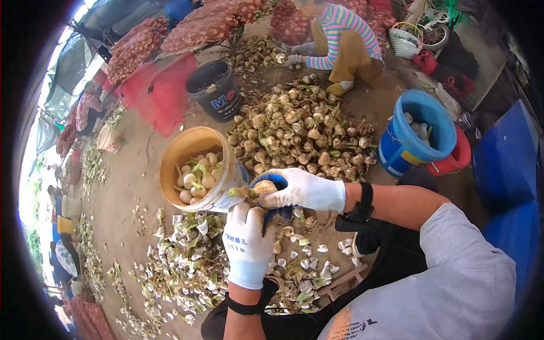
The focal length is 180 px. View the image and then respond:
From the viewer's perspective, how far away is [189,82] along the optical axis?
0.833 metres

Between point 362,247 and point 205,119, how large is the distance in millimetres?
1249

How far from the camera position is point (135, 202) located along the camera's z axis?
1.037 m

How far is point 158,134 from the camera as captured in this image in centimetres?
118.3

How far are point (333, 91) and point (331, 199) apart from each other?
0.940 metres

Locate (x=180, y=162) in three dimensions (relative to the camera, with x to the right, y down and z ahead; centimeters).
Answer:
(-46.3, -5.2, 67.8)

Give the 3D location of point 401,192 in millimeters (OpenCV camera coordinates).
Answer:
(207, 31, 259)

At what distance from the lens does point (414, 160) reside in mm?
615

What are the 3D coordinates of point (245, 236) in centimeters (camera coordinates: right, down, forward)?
(-5.9, 9.4, 24.9)

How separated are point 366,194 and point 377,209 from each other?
0.118ft

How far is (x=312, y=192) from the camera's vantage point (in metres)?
0.284

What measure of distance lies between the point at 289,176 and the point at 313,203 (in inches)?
2.50

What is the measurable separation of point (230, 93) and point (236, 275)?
94.0 centimetres

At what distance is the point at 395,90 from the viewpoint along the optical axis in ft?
3.657

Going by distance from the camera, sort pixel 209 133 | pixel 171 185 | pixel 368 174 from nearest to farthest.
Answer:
pixel 171 185 → pixel 209 133 → pixel 368 174

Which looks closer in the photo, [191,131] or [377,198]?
[377,198]

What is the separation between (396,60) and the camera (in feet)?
3.694

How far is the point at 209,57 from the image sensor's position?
154.5 cm

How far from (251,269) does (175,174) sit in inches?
24.43

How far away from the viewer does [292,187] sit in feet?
0.970

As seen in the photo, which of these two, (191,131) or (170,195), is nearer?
(170,195)

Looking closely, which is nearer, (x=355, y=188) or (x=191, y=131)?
(x=355, y=188)

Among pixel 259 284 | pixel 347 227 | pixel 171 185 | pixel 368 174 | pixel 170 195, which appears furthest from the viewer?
pixel 368 174
